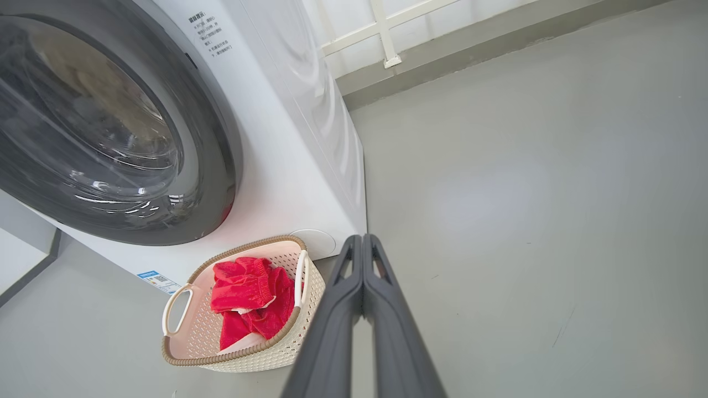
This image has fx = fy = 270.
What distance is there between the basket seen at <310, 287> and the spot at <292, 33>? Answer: About 46.7 cm.
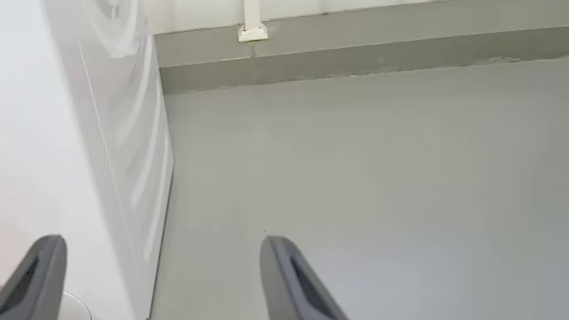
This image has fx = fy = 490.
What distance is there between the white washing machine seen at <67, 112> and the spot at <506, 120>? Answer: About 85.9 cm.
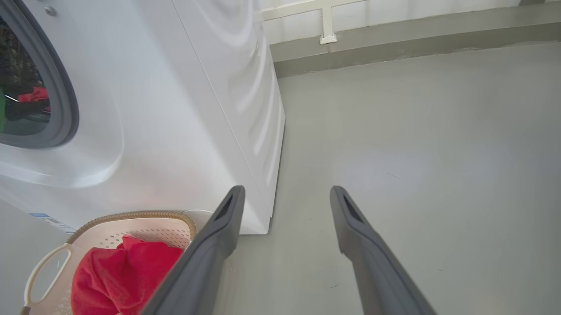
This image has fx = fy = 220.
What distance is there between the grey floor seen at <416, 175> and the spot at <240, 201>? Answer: About 50.2 cm.
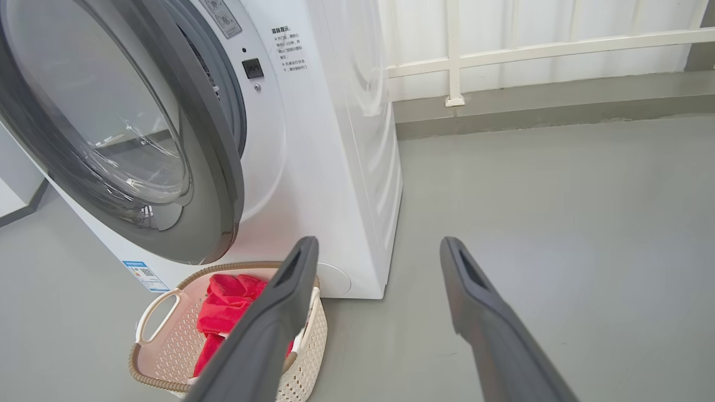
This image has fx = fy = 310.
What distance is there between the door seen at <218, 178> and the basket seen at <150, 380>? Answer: About 33.2 cm.
